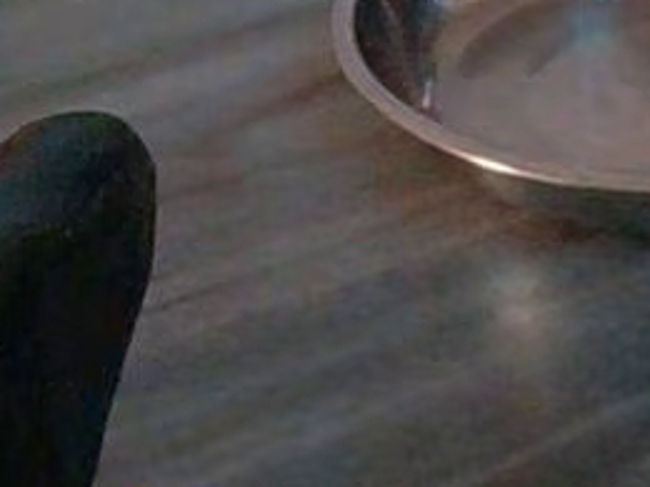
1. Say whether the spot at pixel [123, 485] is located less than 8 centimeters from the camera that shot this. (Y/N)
N.
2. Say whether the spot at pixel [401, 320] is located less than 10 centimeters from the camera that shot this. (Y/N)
N.
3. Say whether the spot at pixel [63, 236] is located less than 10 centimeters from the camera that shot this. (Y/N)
Y.
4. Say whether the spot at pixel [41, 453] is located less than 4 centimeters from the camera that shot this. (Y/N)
N.
